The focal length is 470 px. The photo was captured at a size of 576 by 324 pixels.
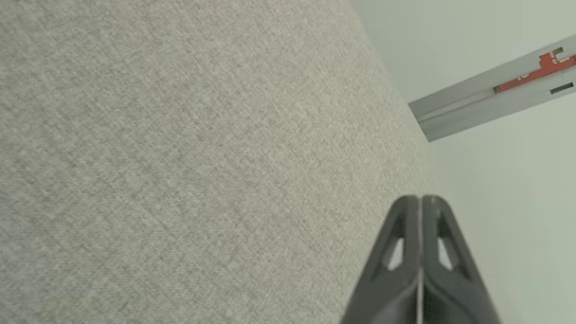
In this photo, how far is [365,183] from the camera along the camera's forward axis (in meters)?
0.296

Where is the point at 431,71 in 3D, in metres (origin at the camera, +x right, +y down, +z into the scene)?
(0.225, -0.146, 0.712)

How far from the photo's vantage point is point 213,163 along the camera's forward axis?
210mm

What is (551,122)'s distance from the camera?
0.661 meters

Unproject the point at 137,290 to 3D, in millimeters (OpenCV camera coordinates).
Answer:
(-49, 43, 169)

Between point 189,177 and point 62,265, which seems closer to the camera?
point 62,265

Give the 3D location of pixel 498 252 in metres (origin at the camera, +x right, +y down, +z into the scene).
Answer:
(0.400, 0.173, 0.821)

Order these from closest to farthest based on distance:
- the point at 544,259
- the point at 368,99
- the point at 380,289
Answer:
the point at 380,289
the point at 368,99
the point at 544,259

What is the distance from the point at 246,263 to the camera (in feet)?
0.671

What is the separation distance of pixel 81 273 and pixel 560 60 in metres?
0.677

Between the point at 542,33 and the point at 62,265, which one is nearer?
the point at 62,265

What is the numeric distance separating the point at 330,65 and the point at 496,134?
0.502 meters

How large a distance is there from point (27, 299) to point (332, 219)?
0.477ft

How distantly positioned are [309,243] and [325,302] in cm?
3.0

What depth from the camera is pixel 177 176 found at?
195mm

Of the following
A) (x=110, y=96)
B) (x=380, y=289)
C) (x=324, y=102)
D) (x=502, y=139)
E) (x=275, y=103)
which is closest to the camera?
(x=380, y=289)

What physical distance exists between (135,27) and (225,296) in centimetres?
11.3

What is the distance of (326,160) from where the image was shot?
0.273 meters

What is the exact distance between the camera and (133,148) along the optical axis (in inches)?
7.30

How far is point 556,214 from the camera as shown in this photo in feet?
2.408

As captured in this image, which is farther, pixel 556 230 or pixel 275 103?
pixel 556 230

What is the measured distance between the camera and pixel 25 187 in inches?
6.16

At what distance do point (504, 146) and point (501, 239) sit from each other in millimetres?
201
